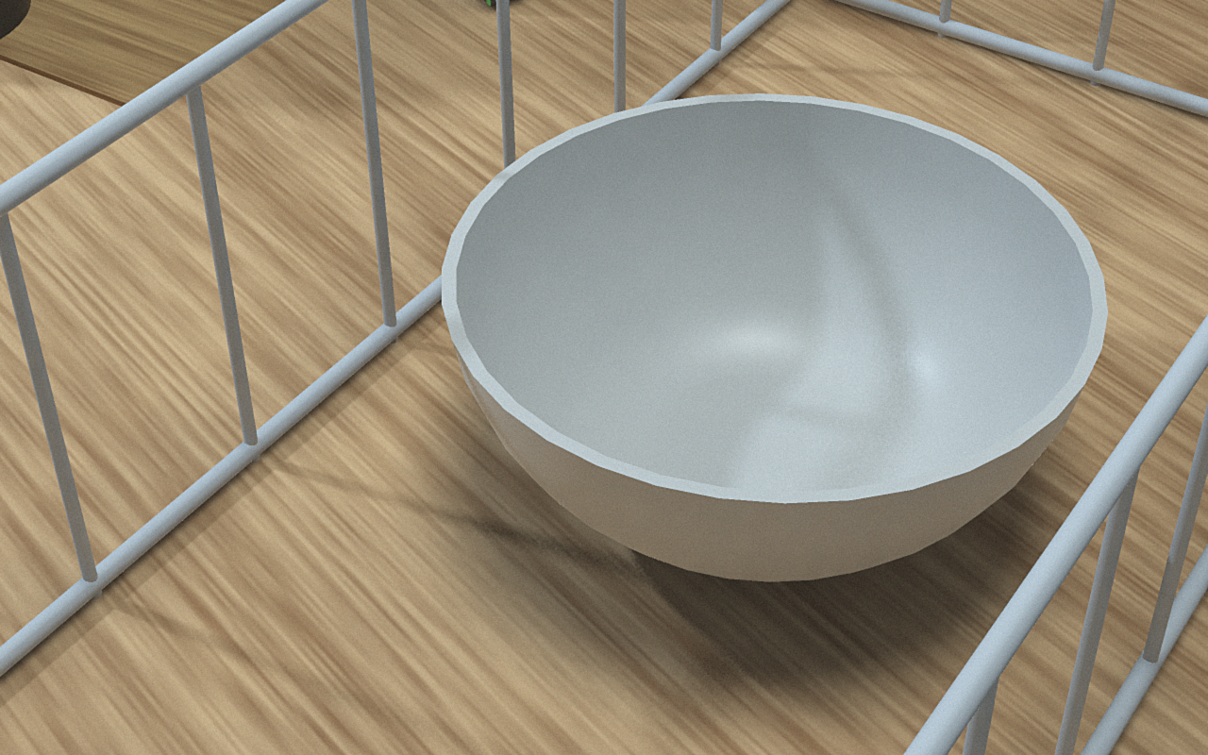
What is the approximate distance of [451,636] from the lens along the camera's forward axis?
1.323ft

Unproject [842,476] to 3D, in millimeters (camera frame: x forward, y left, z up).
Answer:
(433, -52, -22)

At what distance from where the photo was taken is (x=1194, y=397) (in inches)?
18.02

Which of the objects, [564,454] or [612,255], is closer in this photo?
[564,454]

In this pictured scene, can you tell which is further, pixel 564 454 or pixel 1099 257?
pixel 1099 257

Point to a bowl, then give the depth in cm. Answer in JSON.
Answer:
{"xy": [772, 328], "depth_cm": 46.5}

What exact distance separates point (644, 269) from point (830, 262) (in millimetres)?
44

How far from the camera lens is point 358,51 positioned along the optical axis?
1.385ft

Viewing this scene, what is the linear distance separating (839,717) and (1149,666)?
2.45 inches

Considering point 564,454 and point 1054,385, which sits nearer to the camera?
point 564,454

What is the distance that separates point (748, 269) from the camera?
1.532ft

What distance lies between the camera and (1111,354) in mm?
470

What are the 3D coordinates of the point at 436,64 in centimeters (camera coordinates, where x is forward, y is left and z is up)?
(57.0, 4.8, 9.0)

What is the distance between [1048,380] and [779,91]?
173 mm

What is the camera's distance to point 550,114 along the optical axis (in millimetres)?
550

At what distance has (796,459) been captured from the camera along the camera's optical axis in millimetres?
437

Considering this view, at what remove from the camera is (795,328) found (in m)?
0.465

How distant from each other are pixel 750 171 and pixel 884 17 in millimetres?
148
